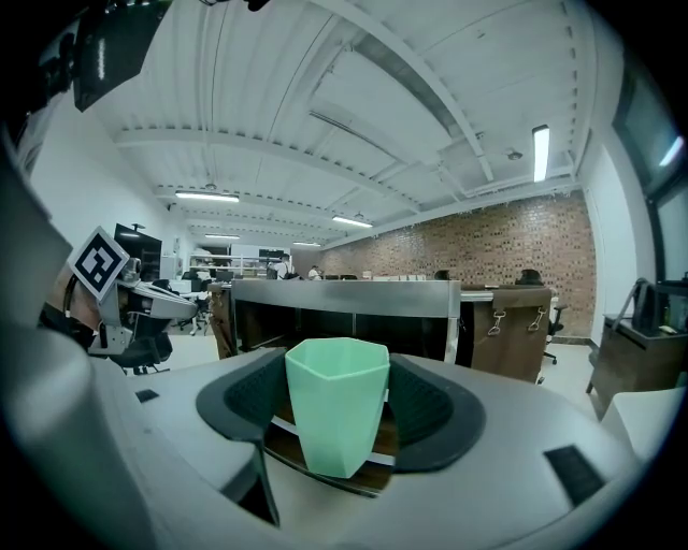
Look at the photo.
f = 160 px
(1) What's the range from the camera to pixel (445, 186)? Give it in m. Number only.
Solution: 2.22
(2) I want the depth gap: how far behind pixel (446, 230) is pixel (419, 258)? Give it in m. Number only.
Solution: 0.53
(3) What depth would a depth sensor at the camera report for pixel (208, 337)? Give it in m. Number only.
Solution: 2.27
(4) Looking at this photo, is pixel (371, 323) or pixel (486, 283) farther from where the picture was taken?
Solution: pixel (486, 283)
(5) From where this photo was taken, how far away is pixel (274, 188)? Give it in m. Number only.
Solution: 2.91
(6) Pixel (486, 283) to pixel (445, 186), how far? Give it in m. Number only.
Solution: 1.98
